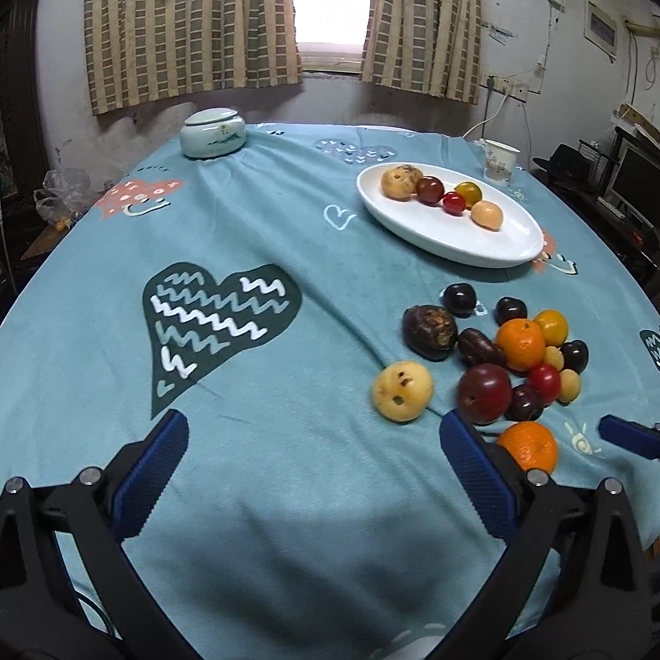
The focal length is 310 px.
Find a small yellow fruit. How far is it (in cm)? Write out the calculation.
Pixel: (404, 386)
Edge pixels: (386, 417), (419, 363)
Span in the image = √((419 − 386)² + (417 − 363)²) = 63 px
Physical span ≈ 3.9 cm
Depth = focal length × physical span ÷ span in the image = 310 × 3.9 ÷ 63 = 19.2 cm
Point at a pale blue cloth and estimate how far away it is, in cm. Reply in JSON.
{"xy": [311, 528], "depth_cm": 14.3}
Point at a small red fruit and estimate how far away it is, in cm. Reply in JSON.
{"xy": [542, 376], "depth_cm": 18.5}
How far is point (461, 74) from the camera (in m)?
0.761
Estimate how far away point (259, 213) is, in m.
0.358
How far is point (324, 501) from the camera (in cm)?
15.4
